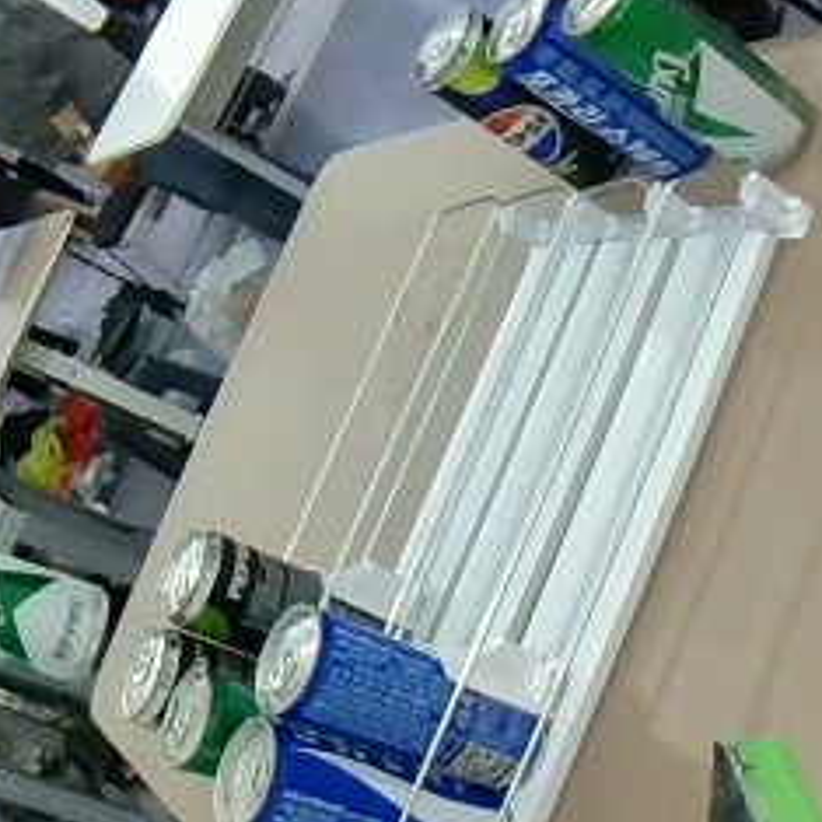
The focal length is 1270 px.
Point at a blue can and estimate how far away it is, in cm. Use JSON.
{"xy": [529, 47], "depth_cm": 63.8}
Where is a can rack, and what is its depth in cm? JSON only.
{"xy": [554, 424], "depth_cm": 70.0}
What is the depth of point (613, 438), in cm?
65.0
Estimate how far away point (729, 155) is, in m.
0.63
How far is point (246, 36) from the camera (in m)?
1.98
